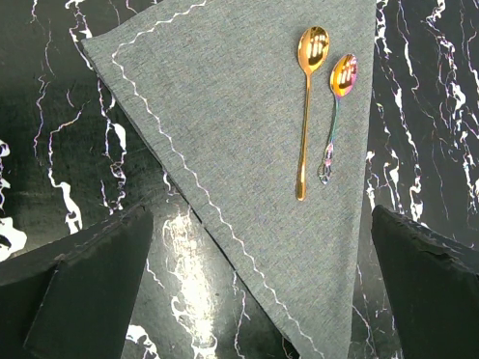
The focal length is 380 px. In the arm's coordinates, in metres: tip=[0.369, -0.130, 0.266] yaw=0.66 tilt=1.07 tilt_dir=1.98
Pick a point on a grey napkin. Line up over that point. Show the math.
Grey napkin: pixel (202, 70)
Where the gripper would land: (159, 216)
Offset right in the picture ≈ 0.035 m
Offset up in the picture ≈ 0.158 m
Picture right, in the arm's axes = (cos(yaw), sin(yaw)) = (cos(0.66), sin(0.66)) = (0.790, 0.613)
Picture up, in the arm's axes = (-sin(yaw), cos(yaw)) = (-0.613, 0.790)
Move = offset right × picture right + offset up × picture up = 0.035 × (0.790, 0.613) + 0.158 × (-0.613, 0.790) = (-0.069, 0.146) m
Goal = tip + move = (0.369, -0.130) + (-0.069, 0.146) = (0.300, 0.016) m
Distance to move = √((-0.069)² + 0.146²) = 0.161 m
Lined up to begin with (within 0.02 m)? 0.161 ≥ 0.02, so no
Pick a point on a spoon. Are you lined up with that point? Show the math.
Spoon: pixel (313, 46)
Where the gripper would land: (159, 216)
Offset right in the picture ≈ 0.162 m
Offset up in the picture ≈ 0.204 m
Picture right, in the arm's axes = (cos(yaw), sin(yaw)) = (cos(0.66), sin(0.66)) = (0.790, 0.613)
Picture up, in the arm's axes = (-sin(yaw), cos(yaw)) = (-0.613, 0.790)
Move = offset right × picture right + offset up × picture up = 0.162 × (0.790, 0.613) + 0.204 × (-0.613, 0.790) = (0.003, 0.260) m
Goal = tip + move = (0.369, -0.130) + (0.003, 0.260) = (0.372, 0.130) m
Distance to move = √(0.003² + 0.260²) = 0.260 m
Lined up (within 0.02 m)? 0.260 ≥ 0.02, so no
